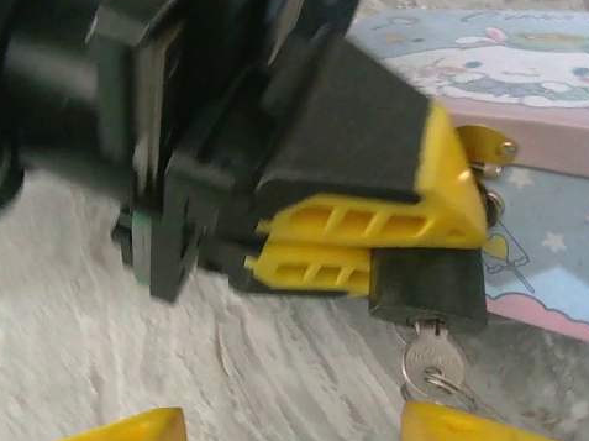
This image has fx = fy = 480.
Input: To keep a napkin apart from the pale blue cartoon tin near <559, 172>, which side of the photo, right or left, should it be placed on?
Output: Left.
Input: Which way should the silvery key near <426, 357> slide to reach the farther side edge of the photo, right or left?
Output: Left.
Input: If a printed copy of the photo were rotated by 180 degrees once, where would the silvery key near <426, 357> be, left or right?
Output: Left.
